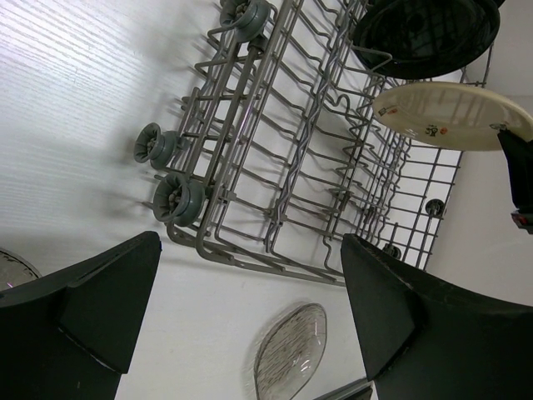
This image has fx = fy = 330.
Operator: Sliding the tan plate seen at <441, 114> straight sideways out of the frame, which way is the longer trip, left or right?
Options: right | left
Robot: left
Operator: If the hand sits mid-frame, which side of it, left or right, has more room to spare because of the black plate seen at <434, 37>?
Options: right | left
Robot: left
